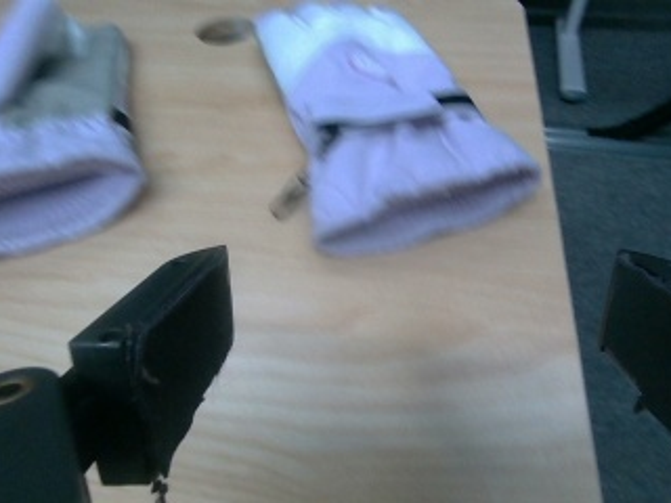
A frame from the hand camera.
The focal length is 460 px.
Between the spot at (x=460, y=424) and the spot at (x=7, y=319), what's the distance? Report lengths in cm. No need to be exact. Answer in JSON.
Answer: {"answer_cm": 21}
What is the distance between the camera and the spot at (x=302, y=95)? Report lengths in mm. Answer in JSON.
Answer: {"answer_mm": 270}
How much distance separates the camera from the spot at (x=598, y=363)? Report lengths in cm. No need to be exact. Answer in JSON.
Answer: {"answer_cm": 82}
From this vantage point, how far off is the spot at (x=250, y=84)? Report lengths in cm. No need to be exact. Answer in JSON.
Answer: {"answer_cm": 34}
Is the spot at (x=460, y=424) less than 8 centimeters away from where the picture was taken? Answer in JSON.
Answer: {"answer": false}
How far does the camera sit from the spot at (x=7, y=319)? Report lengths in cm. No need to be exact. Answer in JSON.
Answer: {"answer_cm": 22}
